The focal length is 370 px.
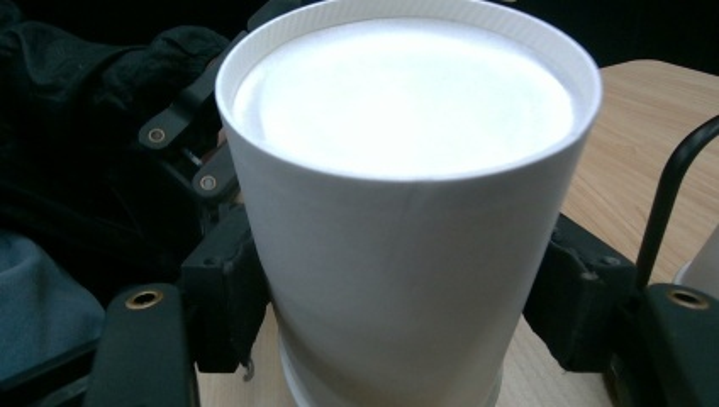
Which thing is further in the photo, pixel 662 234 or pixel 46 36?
pixel 46 36

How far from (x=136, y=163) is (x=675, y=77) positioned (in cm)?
61.2

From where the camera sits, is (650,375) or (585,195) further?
(585,195)

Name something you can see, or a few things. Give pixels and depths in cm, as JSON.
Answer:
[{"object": "white paper cup", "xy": [399, 255], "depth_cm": 5.0}]

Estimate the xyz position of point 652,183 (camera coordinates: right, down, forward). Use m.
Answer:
(0.246, -0.016, 0.306)

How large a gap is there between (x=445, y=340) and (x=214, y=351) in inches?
1.67

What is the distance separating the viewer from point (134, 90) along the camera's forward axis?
258mm

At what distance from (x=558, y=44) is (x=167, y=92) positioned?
0.261 meters

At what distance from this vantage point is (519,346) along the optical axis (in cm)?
21.5

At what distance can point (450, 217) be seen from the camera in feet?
0.150

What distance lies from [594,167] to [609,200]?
0.053m

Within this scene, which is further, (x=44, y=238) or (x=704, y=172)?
(x=704, y=172)

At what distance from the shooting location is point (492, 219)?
48 millimetres

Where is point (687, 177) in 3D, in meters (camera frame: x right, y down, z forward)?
(0.274, -0.022, 0.305)

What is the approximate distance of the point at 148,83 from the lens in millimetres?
254

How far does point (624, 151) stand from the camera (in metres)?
0.350

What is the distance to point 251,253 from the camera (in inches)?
2.97

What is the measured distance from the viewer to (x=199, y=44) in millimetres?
250
